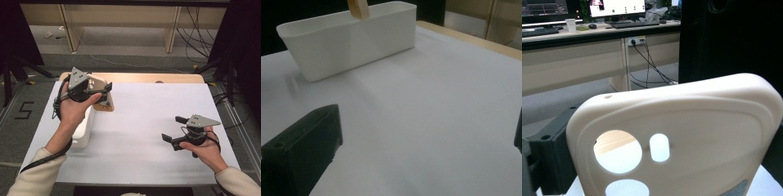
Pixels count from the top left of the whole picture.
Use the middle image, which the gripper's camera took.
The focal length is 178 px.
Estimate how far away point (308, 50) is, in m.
0.312
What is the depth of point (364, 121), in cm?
26.0
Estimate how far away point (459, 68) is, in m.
0.360
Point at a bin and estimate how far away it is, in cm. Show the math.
Pixel: (348, 37)
Edges: (291, 55), (416, 11)
Size in pixels = √((416 - 291)² + (55 - 11)²) = 133 px
Physical size ≈ 26.3 cm
Depth = focal length × physical size / size in pixels = 178 × 26.3 / 133 = 35.2 cm
